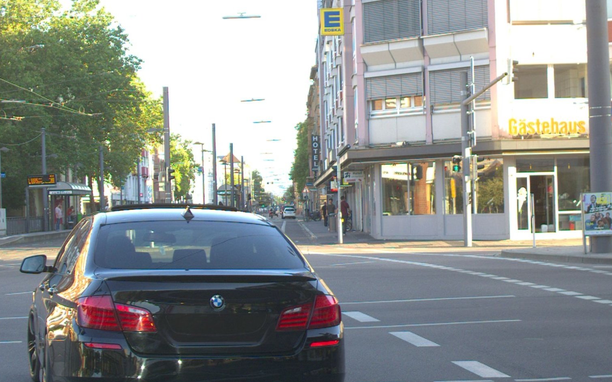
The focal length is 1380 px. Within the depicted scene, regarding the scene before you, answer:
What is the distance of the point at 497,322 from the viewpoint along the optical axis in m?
16.8

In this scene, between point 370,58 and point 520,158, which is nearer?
point 520,158

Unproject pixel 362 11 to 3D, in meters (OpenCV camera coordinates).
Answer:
(2.74, -8.63, 66.98)

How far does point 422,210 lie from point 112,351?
4850cm

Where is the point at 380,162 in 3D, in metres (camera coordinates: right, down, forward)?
(3.25, -1.22, 60.59)

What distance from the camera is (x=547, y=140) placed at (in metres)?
51.2

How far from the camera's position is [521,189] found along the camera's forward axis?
172ft

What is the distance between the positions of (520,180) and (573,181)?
8493 mm

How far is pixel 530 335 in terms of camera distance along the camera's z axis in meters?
15.2

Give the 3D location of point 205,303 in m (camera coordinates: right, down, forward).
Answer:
(-0.56, 0.62, 7.65)

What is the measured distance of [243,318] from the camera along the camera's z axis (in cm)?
763

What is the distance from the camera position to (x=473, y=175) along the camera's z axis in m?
49.4

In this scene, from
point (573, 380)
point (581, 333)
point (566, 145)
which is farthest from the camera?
point (566, 145)

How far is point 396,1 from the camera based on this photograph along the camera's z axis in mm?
55574

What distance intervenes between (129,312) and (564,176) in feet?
152

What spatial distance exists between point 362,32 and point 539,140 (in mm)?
17708

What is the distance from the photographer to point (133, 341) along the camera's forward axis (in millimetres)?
7534

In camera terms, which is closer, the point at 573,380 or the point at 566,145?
the point at 573,380

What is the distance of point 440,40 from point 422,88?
2.16 meters

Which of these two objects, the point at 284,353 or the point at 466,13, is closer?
the point at 284,353

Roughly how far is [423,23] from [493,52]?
3.66 metres

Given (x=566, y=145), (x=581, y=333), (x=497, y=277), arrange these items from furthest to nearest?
(x=566, y=145)
(x=497, y=277)
(x=581, y=333)

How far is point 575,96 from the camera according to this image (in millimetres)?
52572
